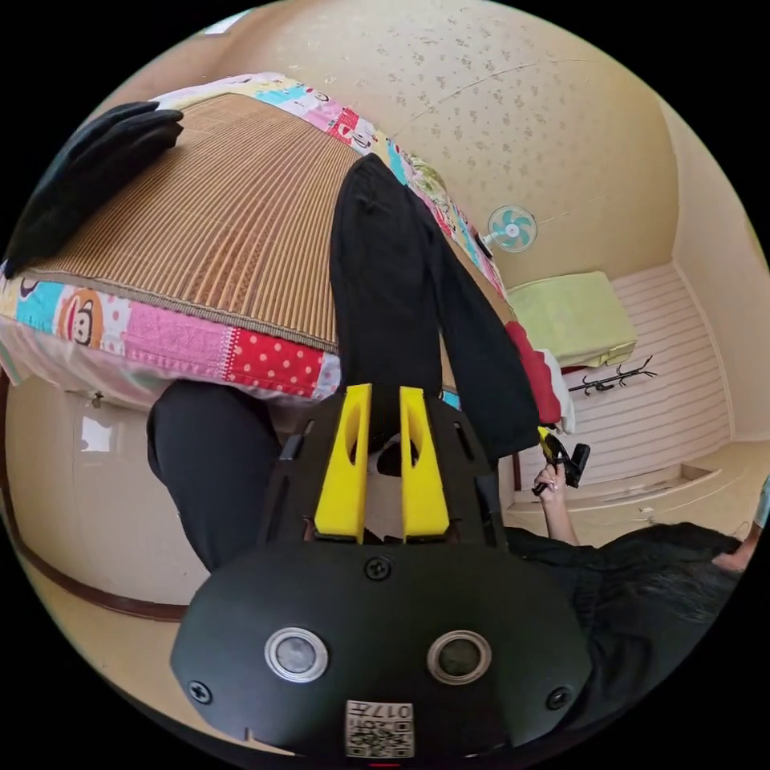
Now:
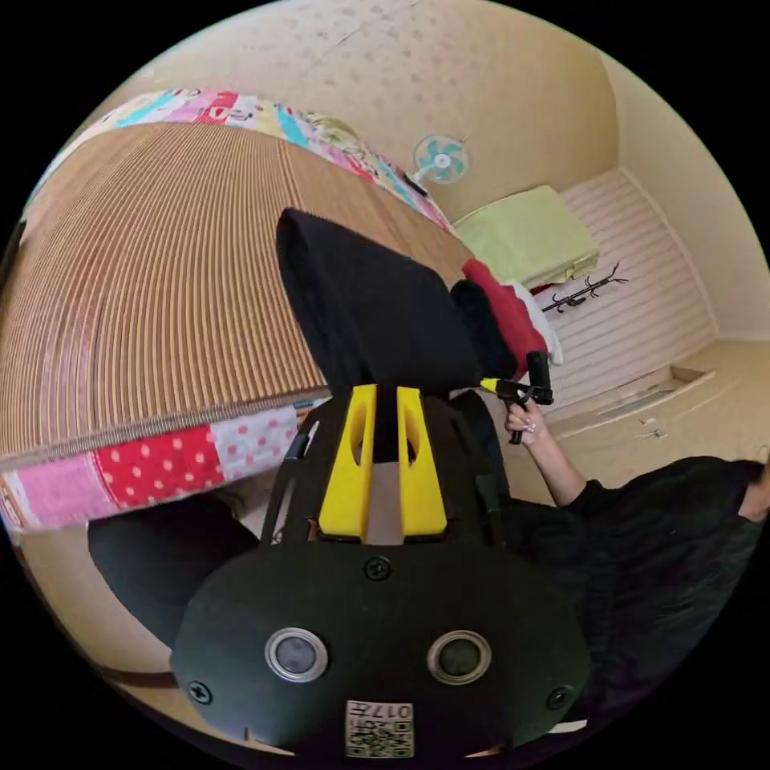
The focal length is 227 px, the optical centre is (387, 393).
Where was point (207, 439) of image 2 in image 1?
[321, 362]
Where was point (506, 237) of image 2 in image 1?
[552, 313]
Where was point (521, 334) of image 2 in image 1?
[541, 394]
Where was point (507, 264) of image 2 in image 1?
[546, 337]
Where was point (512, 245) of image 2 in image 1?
[556, 321]
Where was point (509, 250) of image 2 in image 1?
[553, 326]
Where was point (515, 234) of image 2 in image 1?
[561, 312]
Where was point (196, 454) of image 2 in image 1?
[309, 368]
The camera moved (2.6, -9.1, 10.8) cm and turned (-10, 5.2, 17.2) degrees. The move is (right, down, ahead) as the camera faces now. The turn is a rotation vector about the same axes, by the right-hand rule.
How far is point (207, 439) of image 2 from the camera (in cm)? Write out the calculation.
In image 1: (321, 362)
Lens distortion: too large to triangulate
Estimated depth ≈ 14.8 cm
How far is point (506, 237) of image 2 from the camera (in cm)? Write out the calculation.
In image 1: (552, 313)
Lens distortion: too large to triangulate
Estimated depth ≈ 168.7 cm
